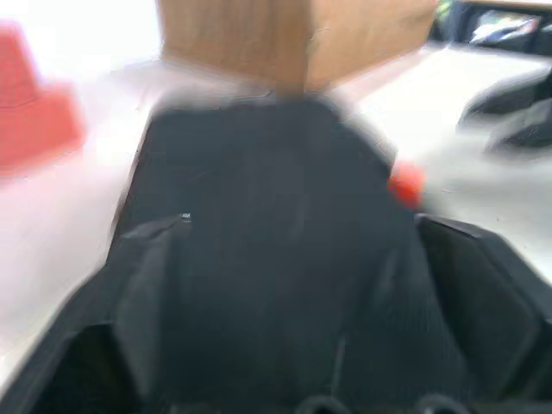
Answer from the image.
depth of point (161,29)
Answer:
51.3 cm
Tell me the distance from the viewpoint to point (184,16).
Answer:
46.5 cm
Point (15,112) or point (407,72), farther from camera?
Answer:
point (407,72)
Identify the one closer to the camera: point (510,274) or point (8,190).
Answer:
point (510,274)
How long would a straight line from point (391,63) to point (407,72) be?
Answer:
4.5 cm
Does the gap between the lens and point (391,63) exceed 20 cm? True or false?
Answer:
true
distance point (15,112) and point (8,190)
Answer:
6.2 cm
